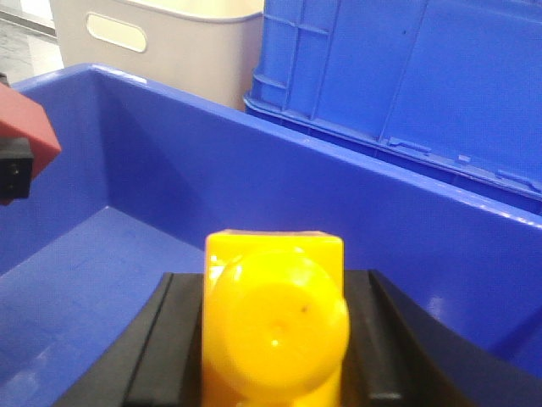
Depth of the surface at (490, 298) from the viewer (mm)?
336 millimeters.
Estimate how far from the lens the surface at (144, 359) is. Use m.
0.080 meters.
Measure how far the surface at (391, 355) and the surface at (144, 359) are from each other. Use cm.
4.9 centimeters.
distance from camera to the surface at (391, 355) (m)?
0.085 meters.
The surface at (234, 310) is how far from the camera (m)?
0.077 meters.
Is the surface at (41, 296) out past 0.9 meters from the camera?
No.
